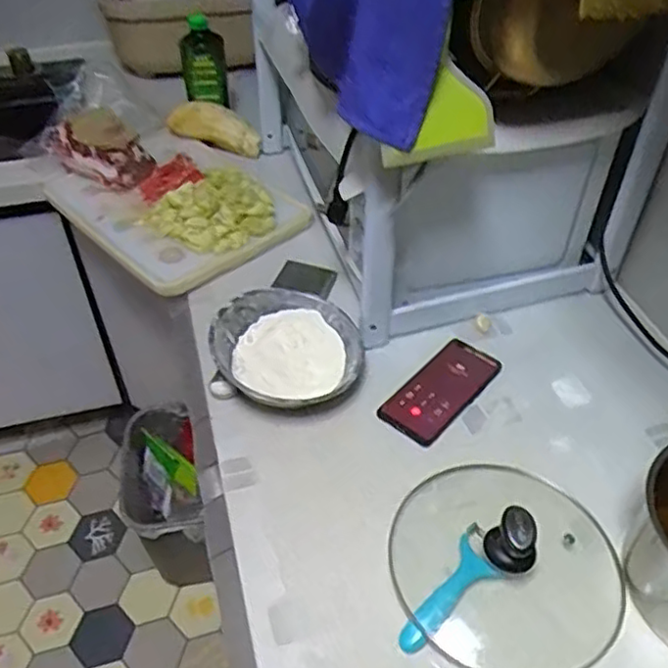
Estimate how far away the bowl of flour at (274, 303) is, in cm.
83.2
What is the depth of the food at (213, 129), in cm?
117.9
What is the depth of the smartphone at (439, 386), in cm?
82.2
